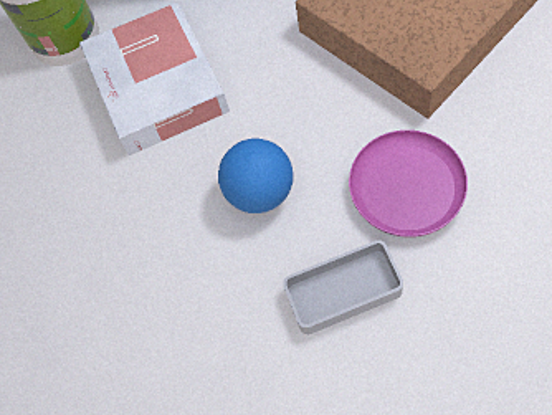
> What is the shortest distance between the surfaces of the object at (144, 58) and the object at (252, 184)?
About 5.2cm.
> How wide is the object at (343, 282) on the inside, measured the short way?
About 3.6cm.
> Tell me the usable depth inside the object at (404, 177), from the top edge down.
About 1.0cm.
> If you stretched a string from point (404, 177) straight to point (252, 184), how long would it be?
About 12.3cm.
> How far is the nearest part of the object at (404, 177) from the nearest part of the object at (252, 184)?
About 4.3cm.
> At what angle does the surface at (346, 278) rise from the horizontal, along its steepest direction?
About 0°.
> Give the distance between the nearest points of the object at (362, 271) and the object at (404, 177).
About 0.9cm.
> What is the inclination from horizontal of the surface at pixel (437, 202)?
About 0°.
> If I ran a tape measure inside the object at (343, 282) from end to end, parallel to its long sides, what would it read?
About 7.5cm.
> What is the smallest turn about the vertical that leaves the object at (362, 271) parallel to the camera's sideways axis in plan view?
About 20°.
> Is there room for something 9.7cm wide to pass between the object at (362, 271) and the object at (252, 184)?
No.
